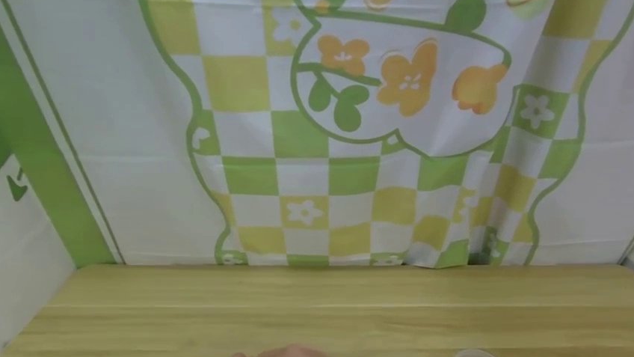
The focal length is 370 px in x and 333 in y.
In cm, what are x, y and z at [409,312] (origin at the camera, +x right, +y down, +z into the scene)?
(14.2, 22.7, 53.8)

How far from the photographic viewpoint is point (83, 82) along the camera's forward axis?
49.2 cm

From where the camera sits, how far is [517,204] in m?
0.569

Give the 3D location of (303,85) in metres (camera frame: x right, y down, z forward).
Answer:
(-0.016, -0.127, 0.465)

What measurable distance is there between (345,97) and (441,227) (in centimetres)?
28.6

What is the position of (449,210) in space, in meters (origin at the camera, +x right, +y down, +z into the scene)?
(0.209, 0.056, 0.564)

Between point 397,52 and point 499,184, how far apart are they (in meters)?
0.319

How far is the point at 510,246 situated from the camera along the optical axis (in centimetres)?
61.1

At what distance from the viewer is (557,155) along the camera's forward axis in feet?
1.696

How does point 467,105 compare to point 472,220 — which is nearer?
point 467,105

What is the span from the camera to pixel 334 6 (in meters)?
0.421

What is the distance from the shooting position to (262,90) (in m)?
0.468

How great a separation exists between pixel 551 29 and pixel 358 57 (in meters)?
0.253

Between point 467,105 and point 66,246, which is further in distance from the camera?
point 66,246

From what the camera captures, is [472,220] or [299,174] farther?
[472,220]

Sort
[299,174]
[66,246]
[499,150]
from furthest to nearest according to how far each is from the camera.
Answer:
[66,246], [499,150], [299,174]

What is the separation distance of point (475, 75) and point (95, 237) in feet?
2.176

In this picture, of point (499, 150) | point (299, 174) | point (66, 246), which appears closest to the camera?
point (299, 174)

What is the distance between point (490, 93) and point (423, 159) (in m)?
0.130

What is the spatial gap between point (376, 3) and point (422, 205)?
31.4cm

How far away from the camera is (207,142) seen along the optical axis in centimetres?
50.2

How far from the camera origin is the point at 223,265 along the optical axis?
668mm

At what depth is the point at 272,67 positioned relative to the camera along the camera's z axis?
1.499 ft
